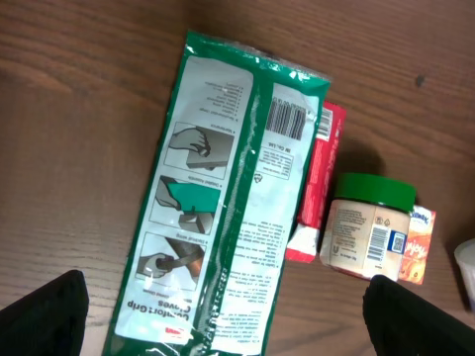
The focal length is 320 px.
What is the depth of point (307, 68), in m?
0.313
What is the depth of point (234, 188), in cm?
27.3
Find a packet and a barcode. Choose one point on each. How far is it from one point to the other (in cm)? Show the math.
Packet: pixel (193, 310), depth ≈ 26.4 cm
Barcode: pixel (288, 114), depth ≈ 29.0 cm
Difference in the image plane ≈ 18.6 cm
Depth difference = 29.0 - 26.4 = 2.6 cm
Distance = sqrt(difference in the image plane^2 + depth difference^2) = sqrt(18.6^2 + 2.6^2) = 18.8 cm
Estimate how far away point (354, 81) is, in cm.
32.7
